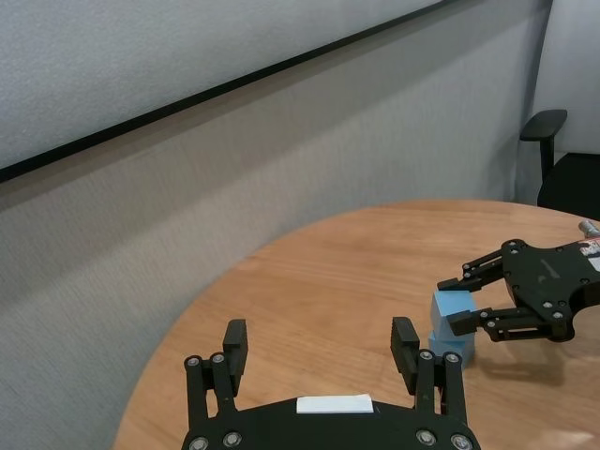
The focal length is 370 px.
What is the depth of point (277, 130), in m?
0.56
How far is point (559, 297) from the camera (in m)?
0.25
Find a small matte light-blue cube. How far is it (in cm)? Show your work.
Position in the image: (463, 347)
Edges: (429, 346), (472, 355)
Span in the image = √((472 - 429)² + (355 - 346)²) = 44 px
Physical span ≈ 4.0 cm
Depth = focal length · physical span / span in the image = 370 · 4.0 / 44 = 33.6 cm
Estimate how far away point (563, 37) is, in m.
1.08
